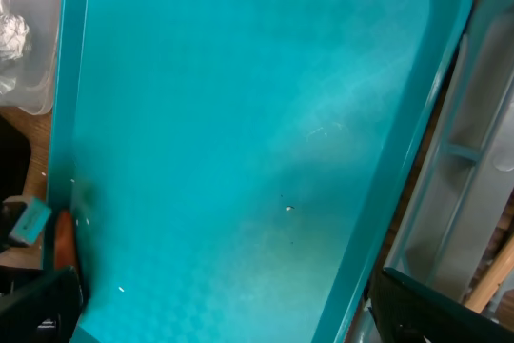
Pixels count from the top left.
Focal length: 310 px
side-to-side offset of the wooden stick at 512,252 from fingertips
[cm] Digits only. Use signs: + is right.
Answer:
12.1
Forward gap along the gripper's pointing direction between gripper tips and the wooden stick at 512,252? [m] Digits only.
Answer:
0.033
